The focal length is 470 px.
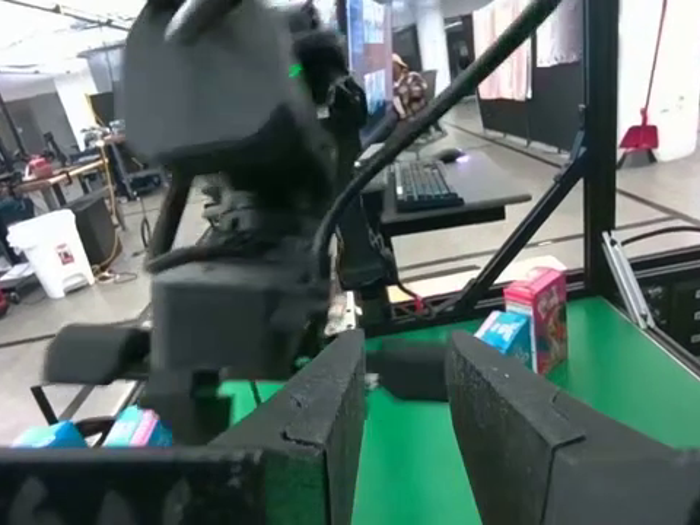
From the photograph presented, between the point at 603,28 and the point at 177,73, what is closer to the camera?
the point at 177,73

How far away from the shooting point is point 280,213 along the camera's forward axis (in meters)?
0.223

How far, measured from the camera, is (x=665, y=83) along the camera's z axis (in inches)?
142.85

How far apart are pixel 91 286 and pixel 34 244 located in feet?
1.715

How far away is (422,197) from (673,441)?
750 mm

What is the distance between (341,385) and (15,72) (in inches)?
234.13

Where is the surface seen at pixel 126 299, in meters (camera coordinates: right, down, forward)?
(-1.648, 0.274, 3.509)

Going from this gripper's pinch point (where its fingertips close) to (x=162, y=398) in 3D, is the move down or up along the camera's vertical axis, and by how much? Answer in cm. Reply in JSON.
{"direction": "down", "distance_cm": 3.8}

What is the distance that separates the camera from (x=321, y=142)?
0.219 metres

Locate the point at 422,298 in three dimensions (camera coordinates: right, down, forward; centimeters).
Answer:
(11.8, 5.8, 77.0)

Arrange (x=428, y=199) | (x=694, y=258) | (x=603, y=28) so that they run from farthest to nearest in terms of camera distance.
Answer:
1. (x=428, y=199)
2. (x=694, y=258)
3. (x=603, y=28)

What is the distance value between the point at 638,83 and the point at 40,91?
5.522 meters

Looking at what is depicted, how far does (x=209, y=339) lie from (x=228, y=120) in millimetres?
79

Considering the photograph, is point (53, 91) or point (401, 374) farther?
point (53, 91)

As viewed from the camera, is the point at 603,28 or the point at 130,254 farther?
the point at 130,254

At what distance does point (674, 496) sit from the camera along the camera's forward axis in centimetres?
3.7

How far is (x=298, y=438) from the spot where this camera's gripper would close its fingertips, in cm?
5.3

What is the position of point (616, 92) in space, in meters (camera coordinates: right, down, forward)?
(0.359, -0.230, 0.626)

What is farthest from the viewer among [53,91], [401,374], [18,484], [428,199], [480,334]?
[53,91]

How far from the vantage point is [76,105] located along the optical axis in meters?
4.973

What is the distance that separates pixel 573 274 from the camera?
0.767 metres

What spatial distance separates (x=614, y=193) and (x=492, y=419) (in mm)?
712

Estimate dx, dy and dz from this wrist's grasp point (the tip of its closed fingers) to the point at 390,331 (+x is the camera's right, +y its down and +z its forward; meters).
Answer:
(0.050, 0.089, 0.633)

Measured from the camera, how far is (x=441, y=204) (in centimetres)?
110.0

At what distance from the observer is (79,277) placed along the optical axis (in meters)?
3.868

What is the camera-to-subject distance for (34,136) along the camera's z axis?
4.823 m

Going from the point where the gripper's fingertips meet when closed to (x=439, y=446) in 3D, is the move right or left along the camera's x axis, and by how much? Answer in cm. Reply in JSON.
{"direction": "right", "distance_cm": 8.5}
